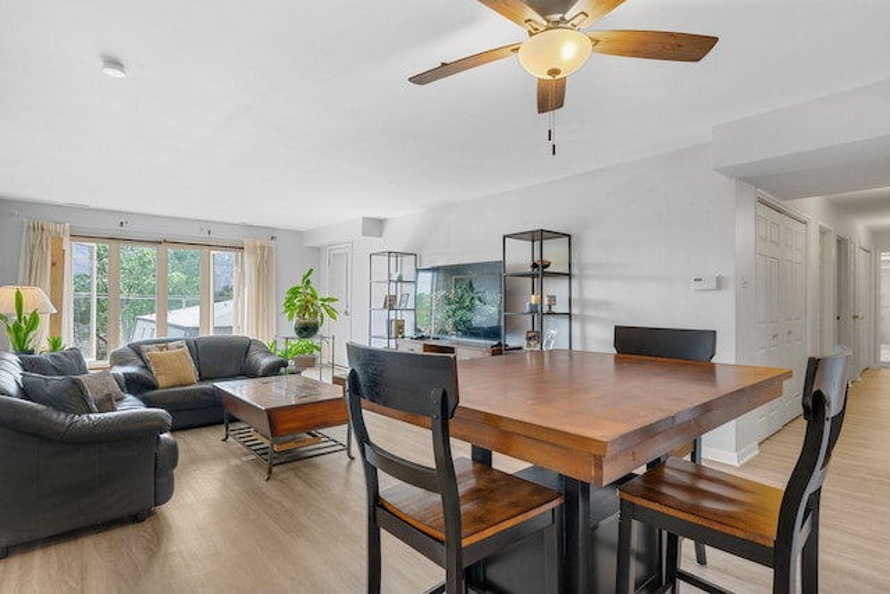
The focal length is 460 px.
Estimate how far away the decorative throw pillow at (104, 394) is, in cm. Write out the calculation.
Edge pixels: (94, 372), (114, 411)
Real span ≈ 30.2 cm
Span in pixels = √((114 − 94)² + (411 − 372)²) = 44 px
Distance from the camera = focal length × real span ÷ span in pixels = 460 × 30.2 ÷ 44 = 315.7 cm
